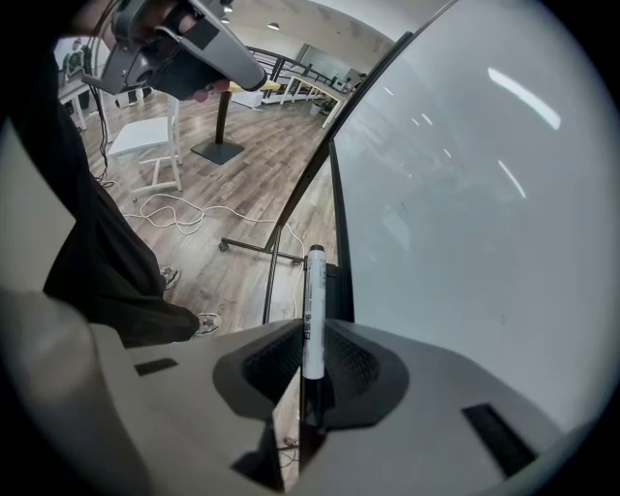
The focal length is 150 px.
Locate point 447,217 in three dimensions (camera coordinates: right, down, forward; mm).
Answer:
(81, -20, 70)

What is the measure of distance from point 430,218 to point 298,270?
3.272 ft

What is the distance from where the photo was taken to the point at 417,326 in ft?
0.231

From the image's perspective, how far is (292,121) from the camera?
6.644ft

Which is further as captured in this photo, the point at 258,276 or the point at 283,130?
the point at 283,130

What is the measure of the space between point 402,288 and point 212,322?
0.933 metres

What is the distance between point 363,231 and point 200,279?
945 mm

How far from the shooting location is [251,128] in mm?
1474

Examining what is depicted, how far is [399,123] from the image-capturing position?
117mm

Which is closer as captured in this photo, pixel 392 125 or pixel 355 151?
pixel 392 125

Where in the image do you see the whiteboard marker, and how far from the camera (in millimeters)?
[313,308], 115 millimeters

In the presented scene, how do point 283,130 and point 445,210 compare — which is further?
point 283,130

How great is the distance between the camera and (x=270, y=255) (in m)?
1.000

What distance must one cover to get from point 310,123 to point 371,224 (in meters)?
3.244

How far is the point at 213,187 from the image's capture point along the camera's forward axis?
97.4 centimetres

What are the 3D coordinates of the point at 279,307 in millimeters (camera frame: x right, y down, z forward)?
(-216, 364, 882)

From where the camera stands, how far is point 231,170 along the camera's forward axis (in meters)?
1.110

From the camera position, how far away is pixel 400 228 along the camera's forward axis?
3.98 inches
